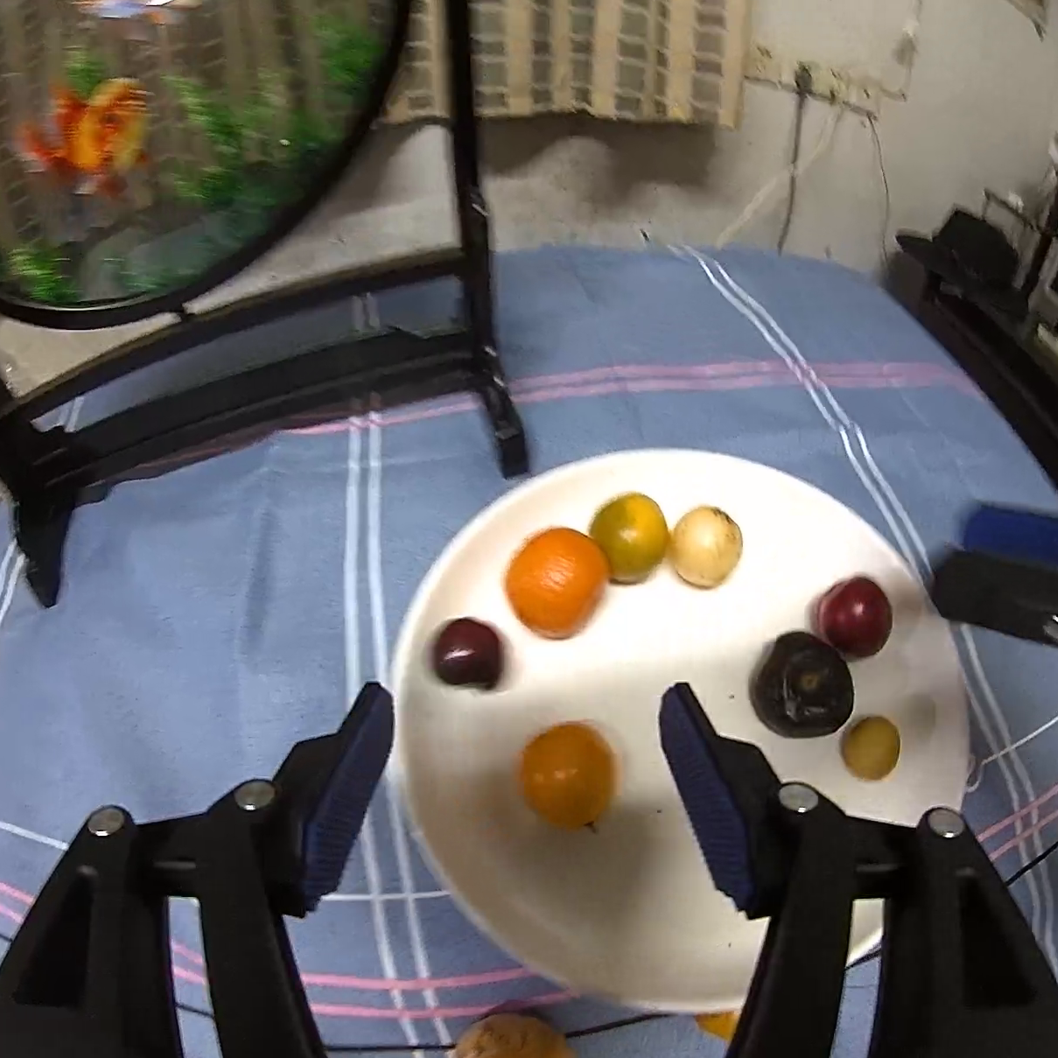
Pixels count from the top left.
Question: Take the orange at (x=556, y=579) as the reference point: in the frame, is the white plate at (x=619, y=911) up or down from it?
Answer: down

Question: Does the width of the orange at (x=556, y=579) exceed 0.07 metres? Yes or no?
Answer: No

